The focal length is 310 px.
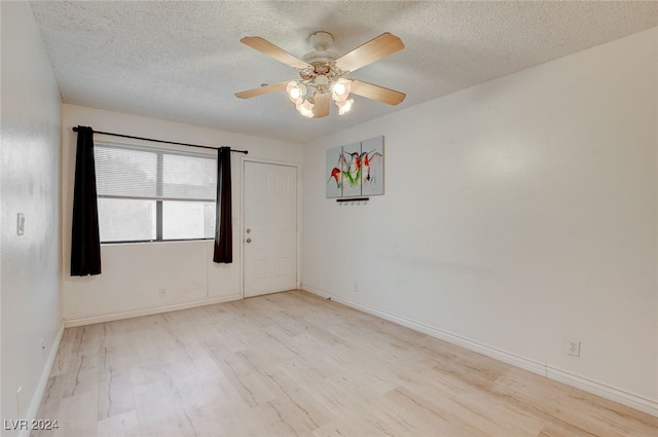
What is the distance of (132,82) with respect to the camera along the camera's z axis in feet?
9.44

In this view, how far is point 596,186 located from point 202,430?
312 centimetres

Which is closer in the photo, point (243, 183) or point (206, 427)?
point (206, 427)

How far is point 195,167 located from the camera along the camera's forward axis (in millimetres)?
4324

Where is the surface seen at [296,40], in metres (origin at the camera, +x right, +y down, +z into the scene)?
(-0.23, -1.24, 2.15)

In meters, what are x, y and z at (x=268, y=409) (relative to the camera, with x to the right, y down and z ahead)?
(-0.40, 1.27, 2.05)

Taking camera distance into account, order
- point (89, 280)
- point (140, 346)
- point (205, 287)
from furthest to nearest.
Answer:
point (205, 287), point (89, 280), point (140, 346)

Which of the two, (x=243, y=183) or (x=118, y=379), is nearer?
(x=118, y=379)

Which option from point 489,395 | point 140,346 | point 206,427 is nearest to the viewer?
point 206,427

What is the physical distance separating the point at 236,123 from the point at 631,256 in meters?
4.18

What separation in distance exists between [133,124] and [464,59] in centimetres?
376

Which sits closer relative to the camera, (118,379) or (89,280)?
(118,379)

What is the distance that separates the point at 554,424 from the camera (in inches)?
75.8

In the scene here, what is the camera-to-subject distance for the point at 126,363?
268 cm

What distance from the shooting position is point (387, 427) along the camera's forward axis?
1.89 metres

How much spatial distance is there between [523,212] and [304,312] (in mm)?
2762

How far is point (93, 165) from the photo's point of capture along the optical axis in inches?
136

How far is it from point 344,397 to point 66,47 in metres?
3.27

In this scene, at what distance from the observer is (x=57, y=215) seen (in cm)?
304

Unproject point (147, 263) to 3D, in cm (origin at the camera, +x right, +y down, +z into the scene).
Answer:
(-232, 58, 394)

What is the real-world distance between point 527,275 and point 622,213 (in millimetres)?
773

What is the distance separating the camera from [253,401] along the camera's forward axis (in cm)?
214

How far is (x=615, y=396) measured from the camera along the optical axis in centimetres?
214
